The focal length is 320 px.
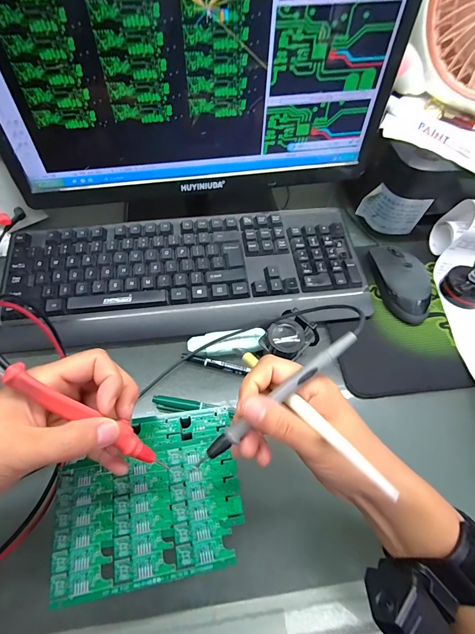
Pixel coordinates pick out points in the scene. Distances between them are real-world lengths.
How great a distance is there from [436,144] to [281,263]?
0.221 m

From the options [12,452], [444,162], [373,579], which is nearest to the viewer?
[12,452]

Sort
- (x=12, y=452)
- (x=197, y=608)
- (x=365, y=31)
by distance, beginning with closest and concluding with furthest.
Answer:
(x=12, y=452), (x=197, y=608), (x=365, y=31)

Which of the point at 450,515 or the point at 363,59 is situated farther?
the point at 363,59

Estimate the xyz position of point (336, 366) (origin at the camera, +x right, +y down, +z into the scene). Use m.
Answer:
(0.111, 0.055, 0.371)

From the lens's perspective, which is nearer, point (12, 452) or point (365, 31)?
point (12, 452)

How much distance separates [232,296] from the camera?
0.374 m

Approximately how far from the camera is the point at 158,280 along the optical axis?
37.2 cm

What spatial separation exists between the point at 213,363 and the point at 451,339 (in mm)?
284

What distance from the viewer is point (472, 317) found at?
41.5cm

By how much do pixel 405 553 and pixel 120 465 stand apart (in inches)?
8.05

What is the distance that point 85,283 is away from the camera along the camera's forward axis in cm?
36.6

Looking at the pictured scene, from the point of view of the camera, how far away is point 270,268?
0.391 metres

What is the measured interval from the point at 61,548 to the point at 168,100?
0.408m

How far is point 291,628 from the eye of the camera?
0.873ft

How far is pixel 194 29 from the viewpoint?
0.279m

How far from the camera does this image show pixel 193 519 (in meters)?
0.246

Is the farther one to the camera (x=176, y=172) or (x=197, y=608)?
(x=176, y=172)

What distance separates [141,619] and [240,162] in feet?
1.510

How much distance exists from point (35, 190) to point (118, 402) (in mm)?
305

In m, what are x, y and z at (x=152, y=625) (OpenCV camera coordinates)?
(-0.069, 0.245, 0.262)

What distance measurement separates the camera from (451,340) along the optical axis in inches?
15.58

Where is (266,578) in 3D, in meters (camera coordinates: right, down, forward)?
(0.022, 0.213, 0.274)
